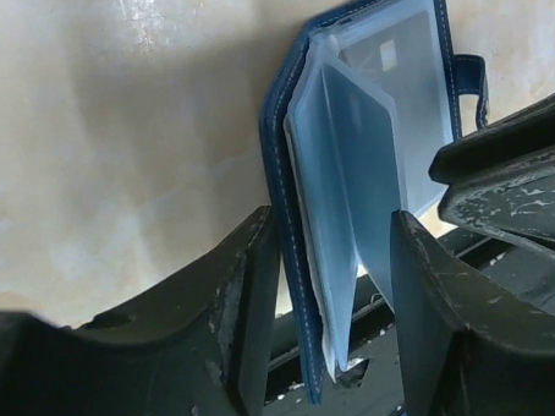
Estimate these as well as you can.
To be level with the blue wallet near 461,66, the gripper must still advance 0.109 m.
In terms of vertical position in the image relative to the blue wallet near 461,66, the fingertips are further down.
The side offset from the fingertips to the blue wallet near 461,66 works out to 0.060 m to the right.
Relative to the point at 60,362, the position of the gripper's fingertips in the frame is higher.
